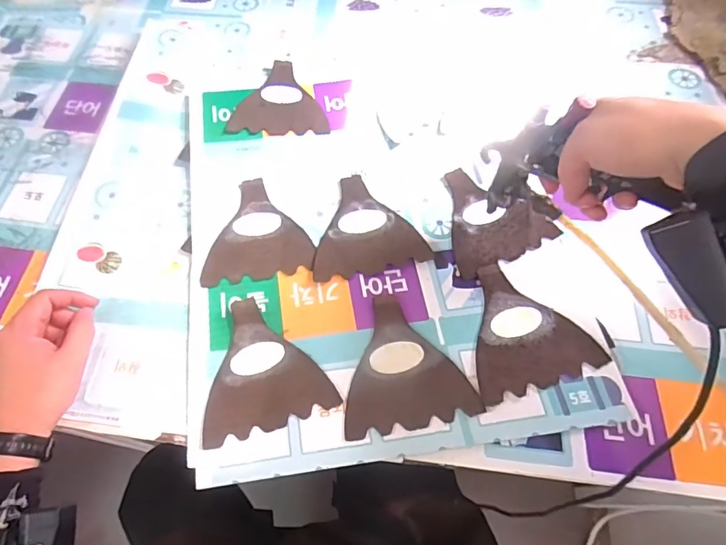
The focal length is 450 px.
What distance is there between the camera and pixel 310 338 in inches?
16.87

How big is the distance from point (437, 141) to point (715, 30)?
405 millimetres

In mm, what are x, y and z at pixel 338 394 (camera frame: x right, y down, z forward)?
(-23, 110, 407)

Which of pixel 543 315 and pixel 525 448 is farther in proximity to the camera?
pixel 543 315

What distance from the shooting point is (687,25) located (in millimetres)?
627

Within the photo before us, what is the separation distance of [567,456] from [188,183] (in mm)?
463

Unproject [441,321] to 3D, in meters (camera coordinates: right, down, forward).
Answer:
(0.074, 0.047, 0.442)

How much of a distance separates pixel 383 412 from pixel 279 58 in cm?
46.6

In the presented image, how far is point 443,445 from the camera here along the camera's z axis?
1.296 feet

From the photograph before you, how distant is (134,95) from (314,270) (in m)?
0.33

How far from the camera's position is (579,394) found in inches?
16.38

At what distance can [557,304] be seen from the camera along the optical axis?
0.45 m

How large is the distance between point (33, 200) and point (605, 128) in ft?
1.85

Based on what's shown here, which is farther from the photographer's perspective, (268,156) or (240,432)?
(268,156)

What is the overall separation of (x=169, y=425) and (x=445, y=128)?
0.43 m

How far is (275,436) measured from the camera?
15.29 inches

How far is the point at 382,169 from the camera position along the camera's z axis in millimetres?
517

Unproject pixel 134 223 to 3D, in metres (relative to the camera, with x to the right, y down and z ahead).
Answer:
(-0.253, -0.054, 0.483)

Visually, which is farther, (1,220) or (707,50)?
(707,50)

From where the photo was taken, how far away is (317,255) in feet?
1.52

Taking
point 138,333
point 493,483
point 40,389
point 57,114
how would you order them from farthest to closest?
point 493,483
point 57,114
point 138,333
point 40,389

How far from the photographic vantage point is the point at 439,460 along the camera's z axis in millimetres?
394

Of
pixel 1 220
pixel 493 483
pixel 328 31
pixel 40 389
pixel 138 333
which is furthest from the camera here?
pixel 493 483
